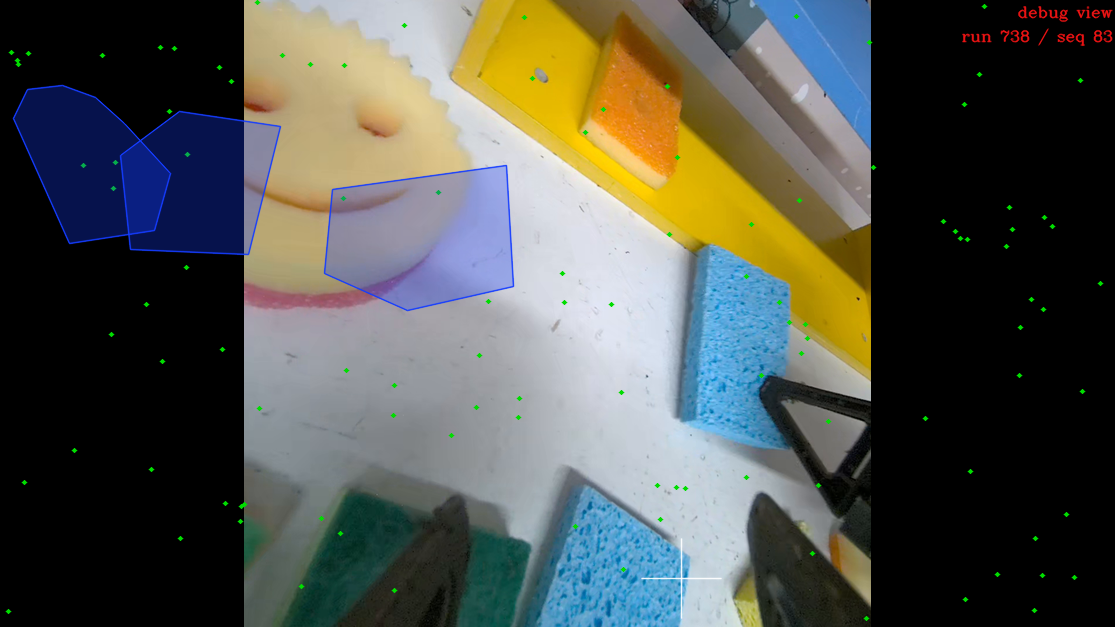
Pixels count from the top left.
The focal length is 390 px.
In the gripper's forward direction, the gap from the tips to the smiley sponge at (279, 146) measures 7.3 cm.
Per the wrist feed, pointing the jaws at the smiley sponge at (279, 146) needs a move up.
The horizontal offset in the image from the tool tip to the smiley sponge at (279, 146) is 10.4 cm left.
